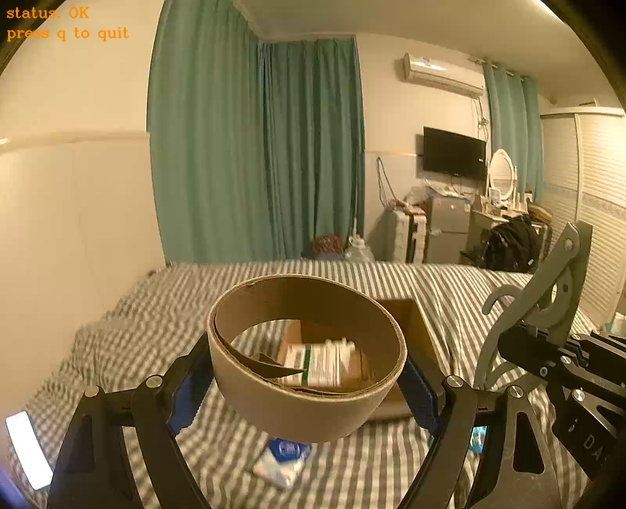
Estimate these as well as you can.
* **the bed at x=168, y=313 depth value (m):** 0.53
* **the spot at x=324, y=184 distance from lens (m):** 2.33
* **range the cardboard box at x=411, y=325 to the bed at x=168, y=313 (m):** 0.55
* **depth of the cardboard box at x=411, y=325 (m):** 0.40
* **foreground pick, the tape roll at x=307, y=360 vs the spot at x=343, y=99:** tape roll at x=307, y=360
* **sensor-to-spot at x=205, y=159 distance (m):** 1.13
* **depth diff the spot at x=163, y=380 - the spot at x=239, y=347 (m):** -0.38
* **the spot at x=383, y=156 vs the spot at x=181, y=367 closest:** spot at x=181, y=367
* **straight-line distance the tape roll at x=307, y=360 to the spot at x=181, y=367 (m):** 0.27
